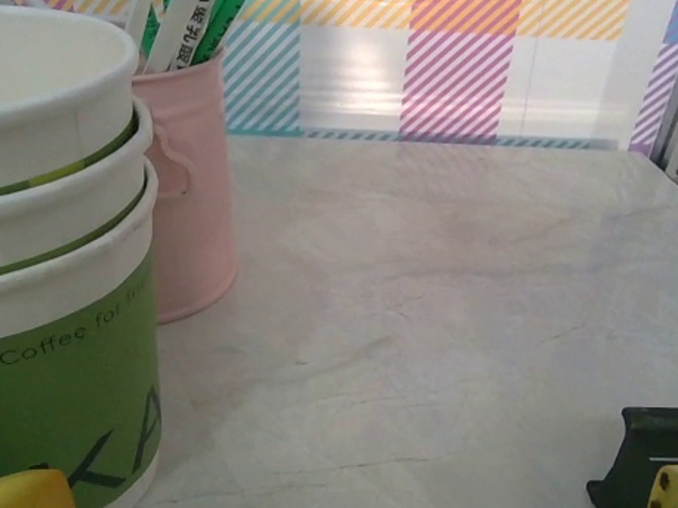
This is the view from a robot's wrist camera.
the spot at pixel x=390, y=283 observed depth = 31 cm.
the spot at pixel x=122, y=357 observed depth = 16 cm.
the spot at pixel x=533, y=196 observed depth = 41 cm.
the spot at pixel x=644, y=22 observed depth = 48 cm.
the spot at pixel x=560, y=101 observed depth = 51 cm.
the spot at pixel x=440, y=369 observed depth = 26 cm.
